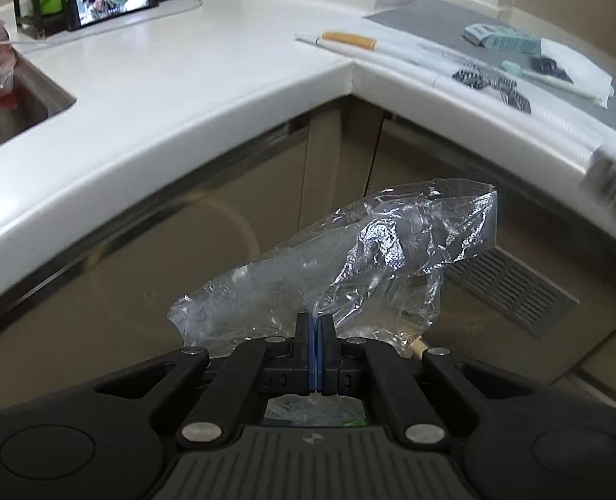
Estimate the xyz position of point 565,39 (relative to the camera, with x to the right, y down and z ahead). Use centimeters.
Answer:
(58.0, -47.2, 61.5)

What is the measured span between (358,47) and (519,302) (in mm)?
326

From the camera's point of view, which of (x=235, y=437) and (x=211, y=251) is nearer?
(x=235, y=437)

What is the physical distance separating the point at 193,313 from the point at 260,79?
210 mm

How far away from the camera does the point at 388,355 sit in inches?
3.76

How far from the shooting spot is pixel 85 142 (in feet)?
0.688

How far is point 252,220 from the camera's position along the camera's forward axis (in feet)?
1.193

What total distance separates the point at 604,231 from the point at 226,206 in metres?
0.350

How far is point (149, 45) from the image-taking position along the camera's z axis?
342 millimetres

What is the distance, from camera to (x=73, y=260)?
0.223m

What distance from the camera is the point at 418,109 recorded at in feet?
1.053

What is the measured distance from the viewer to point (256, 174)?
328 mm

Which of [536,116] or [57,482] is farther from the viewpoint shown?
[536,116]

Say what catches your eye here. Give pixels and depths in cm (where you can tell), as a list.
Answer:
- crumpled clear plastic bag [365,263]
- bench [182,94]: 25.6 cm

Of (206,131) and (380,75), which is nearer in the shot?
(206,131)

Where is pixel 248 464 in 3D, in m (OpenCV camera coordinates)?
(-0.010, 0.035, 0.054)

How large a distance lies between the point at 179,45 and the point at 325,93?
0.168 meters

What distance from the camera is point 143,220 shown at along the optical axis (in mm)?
256
